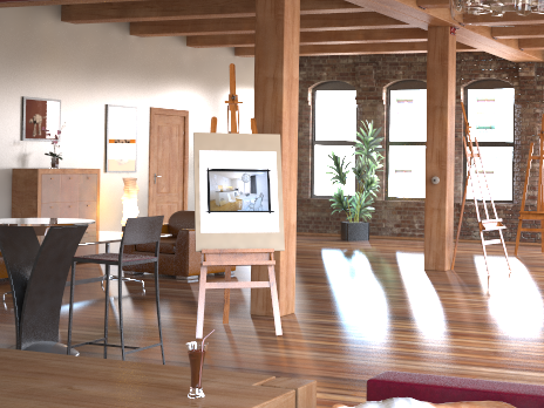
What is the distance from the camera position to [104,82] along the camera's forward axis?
578 inches

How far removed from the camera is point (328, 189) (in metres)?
19.2

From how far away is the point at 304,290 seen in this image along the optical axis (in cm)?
1098

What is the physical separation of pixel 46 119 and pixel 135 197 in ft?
5.10

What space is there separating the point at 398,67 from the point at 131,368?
14.8 m

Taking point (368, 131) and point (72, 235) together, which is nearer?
point (72, 235)

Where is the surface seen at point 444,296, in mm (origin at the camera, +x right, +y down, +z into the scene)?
(1761, 940, 10515)

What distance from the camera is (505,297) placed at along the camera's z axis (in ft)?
34.2

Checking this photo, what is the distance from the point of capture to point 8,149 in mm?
13102

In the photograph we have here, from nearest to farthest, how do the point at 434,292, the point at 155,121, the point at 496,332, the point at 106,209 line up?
the point at 496,332 < the point at 434,292 < the point at 106,209 < the point at 155,121

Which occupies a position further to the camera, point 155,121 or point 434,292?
point 155,121

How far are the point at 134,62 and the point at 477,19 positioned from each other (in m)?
8.92

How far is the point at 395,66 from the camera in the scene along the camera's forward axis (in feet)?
60.0

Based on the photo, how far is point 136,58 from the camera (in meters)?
15.3

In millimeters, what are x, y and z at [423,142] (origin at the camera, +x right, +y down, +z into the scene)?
(2694, -1091, 18270)

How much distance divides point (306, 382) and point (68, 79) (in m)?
10.8

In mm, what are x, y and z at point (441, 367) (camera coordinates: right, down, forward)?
(1120, 1082, 6845)

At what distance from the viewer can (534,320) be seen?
886 centimetres

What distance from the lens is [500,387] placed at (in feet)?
11.4

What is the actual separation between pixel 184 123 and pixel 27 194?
3924 millimetres

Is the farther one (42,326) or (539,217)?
(539,217)

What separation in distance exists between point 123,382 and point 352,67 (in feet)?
50.3

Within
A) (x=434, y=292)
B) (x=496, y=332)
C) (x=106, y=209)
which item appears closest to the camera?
(x=496, y=332)
